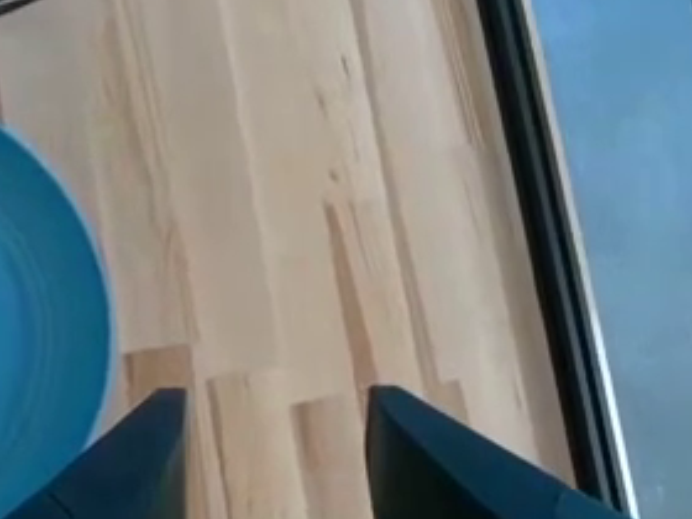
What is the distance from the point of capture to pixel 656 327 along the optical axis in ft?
6.077

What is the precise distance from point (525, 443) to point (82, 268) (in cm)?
30.3

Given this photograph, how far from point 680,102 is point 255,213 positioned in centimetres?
177.2

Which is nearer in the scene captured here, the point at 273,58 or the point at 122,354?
the point at 122,354

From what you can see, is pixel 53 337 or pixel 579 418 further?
pixel 579 418

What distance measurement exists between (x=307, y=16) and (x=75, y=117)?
16.8 centimetres

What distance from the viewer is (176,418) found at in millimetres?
91

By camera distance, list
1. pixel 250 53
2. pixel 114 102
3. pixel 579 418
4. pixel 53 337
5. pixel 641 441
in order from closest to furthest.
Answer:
pixel 53 337 → pixel 114 102 → pixel 250 53 → pixel 579 418 → pixel 641 441

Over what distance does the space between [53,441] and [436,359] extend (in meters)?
0.241

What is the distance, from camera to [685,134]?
6.580ft

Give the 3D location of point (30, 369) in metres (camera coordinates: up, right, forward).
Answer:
(-0.057, -0.164, 0.396)

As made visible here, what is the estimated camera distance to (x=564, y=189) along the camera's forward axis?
1.874 feet

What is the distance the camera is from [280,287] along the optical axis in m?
0.476

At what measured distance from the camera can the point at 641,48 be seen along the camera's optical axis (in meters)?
1.994

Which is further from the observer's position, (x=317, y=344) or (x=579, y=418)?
(x=579, y=418)

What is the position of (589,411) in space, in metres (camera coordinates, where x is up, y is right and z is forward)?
(-0.099, 0.153, 0.549)

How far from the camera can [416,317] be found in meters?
0.516

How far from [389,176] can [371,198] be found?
0.067 feet

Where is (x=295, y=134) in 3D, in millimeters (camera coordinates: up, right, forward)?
(77, -33, 499)

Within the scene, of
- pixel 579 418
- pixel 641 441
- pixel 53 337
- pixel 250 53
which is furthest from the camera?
pixel 641 441

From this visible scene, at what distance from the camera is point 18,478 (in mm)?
383

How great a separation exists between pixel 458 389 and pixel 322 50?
9.08 inches

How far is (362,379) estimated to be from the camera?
490 mm
